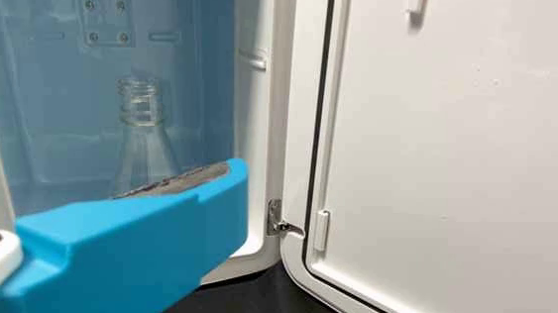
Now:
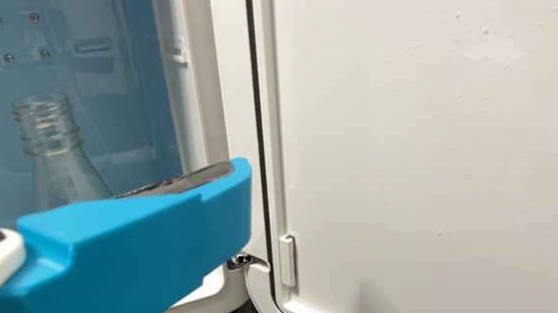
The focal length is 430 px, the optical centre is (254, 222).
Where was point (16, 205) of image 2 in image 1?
[77, 164]
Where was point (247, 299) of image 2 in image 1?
[278, 260]
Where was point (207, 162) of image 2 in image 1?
[267, 147]
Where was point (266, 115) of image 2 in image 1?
[325, 116]
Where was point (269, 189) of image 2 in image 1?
[317, 173]
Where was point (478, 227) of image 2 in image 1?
[474, 214]
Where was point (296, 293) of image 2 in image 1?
[323, 257]
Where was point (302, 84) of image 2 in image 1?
[358, 97]
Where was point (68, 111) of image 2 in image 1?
[159, 93]
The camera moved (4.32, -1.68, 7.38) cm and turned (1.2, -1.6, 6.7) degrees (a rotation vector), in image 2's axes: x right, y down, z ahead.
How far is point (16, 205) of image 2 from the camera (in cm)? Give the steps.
Same point in image 1: (77, 164)
Lens distortion: small
Without the rotation = (77, 164) rotated by (-1.2, 1.6, -6.7) degrees = (86, 194)
Disparity in x = 86 - 16 = 70 px
Pixels from centre = 86 - 254 = -168 px
Depth = (focal length * move right - pixels from centre * move ahead) / disparity = (430 * 4.32 - (-168) * 7.38) / 70 = (1857.6 - (-1239.84)) / 70 = 3097.44 / 70 = 44.2 cm
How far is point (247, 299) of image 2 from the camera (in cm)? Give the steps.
Same point in image 1: (278, 260)
Lens distortion: small
Without the rotation = (278, 260) rotated by (-1.2, 1.6, -6.7) degrees = (295, 265)
Disparity in x = 295 - 247 = 48 px
Pixels from centre = 295 - 254 = 41 px
Depth = (focal length * move right - pixels from centre * move ahead) / disparity = (430 * 4.32 - 41 * 7.38) / 48 = (1857.6 - 302.58) / 48 = 1555.02 / 48 = 32.4 cm
